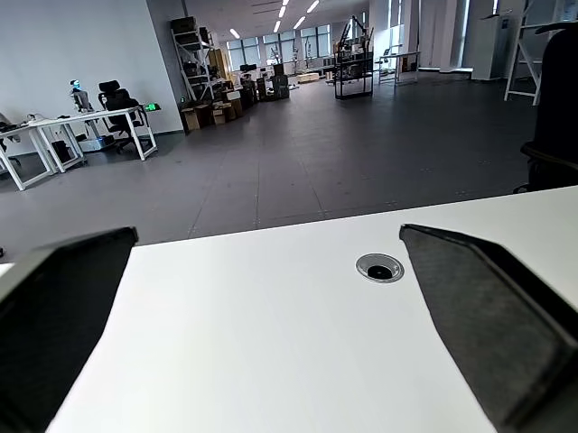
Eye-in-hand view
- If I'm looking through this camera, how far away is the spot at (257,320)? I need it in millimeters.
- 332 millimeters
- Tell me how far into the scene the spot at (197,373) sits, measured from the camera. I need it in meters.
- 0.279 meters
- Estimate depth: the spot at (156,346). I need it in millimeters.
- 314 millimeters
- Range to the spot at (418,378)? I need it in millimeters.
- 249 millimeters
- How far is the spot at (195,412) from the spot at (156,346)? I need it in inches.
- 4.0 inches
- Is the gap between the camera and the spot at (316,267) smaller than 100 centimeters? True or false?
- true
